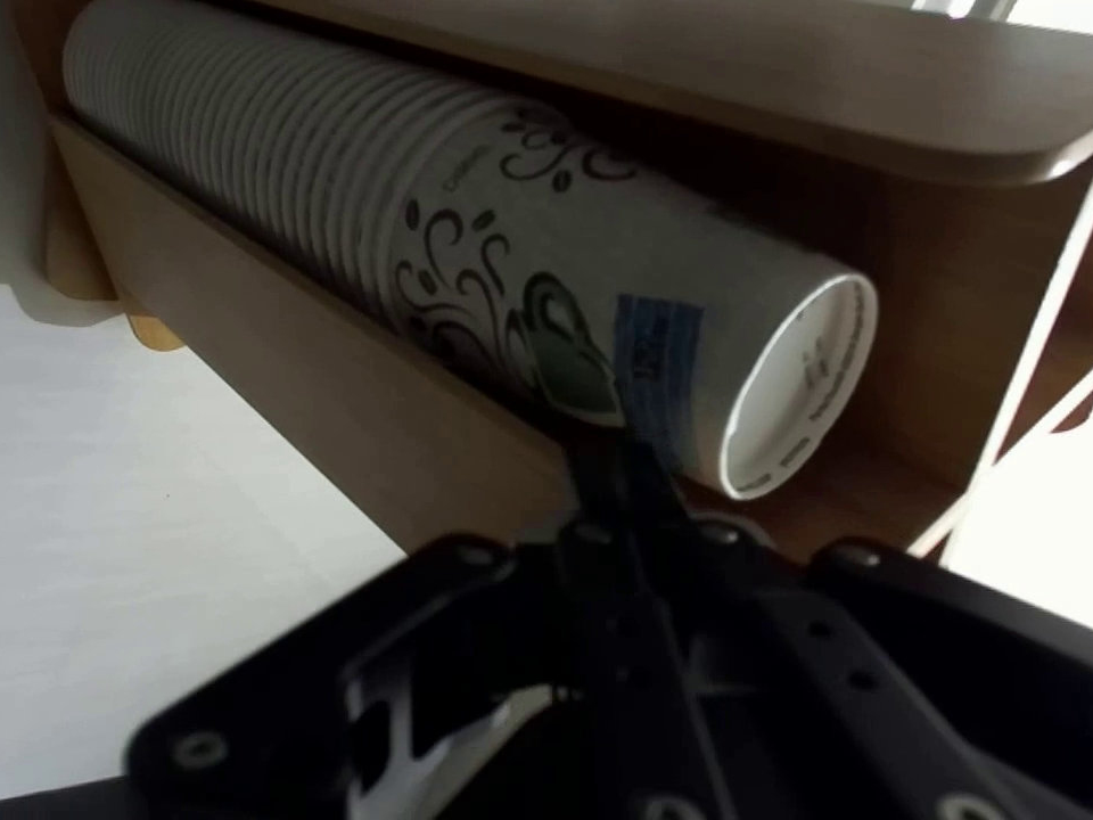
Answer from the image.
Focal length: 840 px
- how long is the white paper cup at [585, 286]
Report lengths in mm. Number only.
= 126
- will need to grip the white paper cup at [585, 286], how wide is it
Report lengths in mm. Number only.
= 62
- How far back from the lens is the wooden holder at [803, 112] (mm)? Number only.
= 168
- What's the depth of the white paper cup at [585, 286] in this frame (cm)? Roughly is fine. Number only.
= 20
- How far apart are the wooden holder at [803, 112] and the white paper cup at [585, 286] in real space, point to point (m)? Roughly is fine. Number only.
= 0.06
